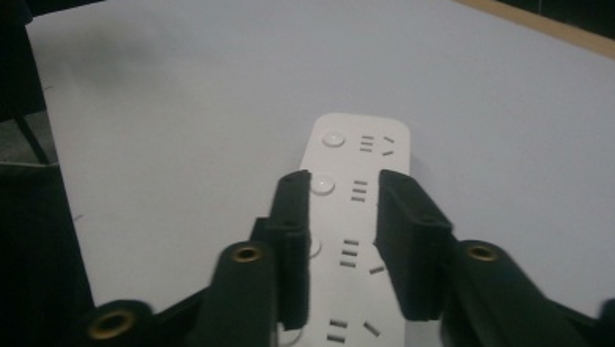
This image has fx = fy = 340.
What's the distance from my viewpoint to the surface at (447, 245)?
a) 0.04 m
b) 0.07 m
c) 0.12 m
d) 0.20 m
b)
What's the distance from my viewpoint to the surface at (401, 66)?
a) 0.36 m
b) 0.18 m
a)
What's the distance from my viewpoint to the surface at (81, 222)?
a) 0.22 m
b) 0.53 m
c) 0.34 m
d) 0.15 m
a)
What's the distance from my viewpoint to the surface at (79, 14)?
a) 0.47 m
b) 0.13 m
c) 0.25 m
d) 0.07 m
a)
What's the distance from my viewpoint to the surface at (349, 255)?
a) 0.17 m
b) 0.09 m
a)
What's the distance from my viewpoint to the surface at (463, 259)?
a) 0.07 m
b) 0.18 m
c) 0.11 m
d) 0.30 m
a)
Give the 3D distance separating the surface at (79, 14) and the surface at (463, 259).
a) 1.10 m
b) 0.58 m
b)
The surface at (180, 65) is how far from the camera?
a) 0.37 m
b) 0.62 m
a)
